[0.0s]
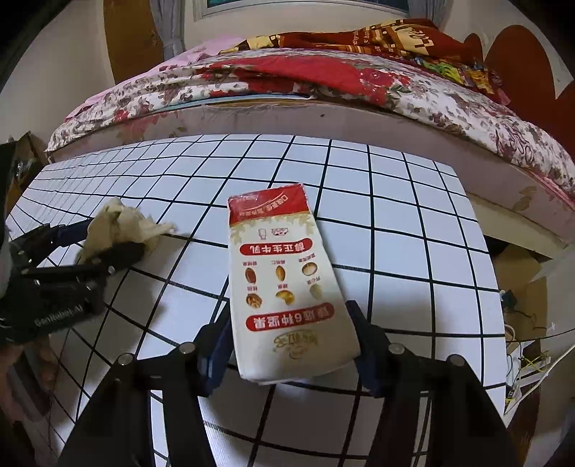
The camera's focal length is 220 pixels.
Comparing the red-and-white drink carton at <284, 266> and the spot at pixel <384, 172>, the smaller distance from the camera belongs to the red-and-white drink carton at <284, 266>.
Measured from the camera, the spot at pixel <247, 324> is 3.4 inches away.
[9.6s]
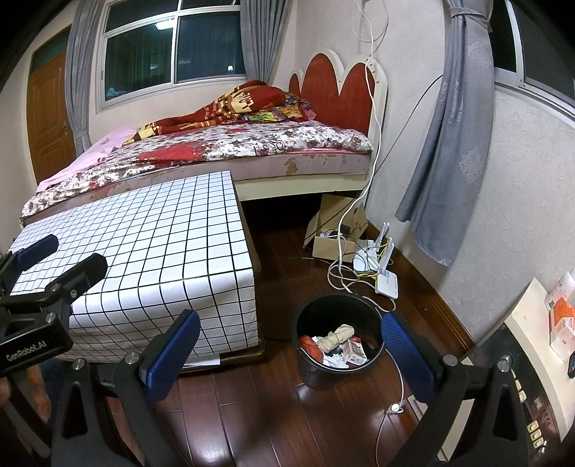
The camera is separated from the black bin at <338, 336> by 22.5 inches.
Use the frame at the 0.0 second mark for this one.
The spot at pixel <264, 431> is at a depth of 3.3 inches.
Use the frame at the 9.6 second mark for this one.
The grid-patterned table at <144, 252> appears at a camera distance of 15.6 inches.
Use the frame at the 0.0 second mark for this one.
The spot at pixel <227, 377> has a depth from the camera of 4.1 inches.
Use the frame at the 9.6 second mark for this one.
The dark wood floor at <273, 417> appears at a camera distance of 19.6 inches.
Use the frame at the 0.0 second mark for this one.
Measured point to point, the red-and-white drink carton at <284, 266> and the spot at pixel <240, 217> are 1.7 inches apart.
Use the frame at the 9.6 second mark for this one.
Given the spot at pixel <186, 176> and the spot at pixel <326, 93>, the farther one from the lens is the spot at pixel <326, 93>.
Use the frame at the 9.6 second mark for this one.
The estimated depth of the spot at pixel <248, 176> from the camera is 34.3 inches.
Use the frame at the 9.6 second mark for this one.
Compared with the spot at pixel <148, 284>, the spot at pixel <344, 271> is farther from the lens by 26.4 inches.
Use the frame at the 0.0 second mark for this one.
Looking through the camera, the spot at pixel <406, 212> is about 6.7 inches away.
